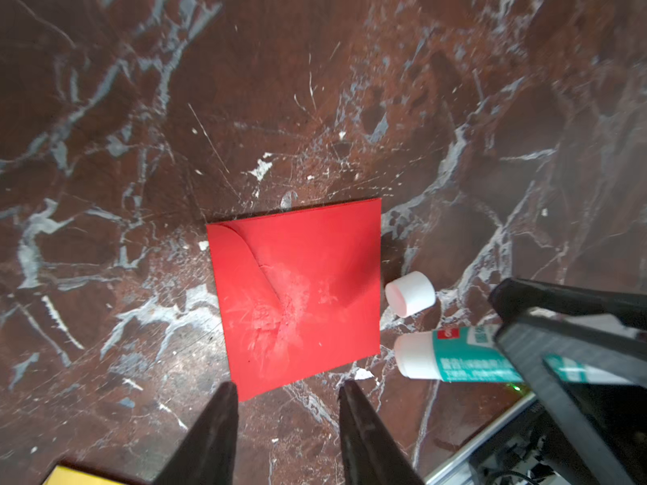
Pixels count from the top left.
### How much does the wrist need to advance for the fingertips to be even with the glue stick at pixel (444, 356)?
3.0 cm

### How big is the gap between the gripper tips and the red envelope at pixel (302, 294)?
8.0 cm

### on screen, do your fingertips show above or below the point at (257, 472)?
above

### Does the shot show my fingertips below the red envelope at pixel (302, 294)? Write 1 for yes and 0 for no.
1

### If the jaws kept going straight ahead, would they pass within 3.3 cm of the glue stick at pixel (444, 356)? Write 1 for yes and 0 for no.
0

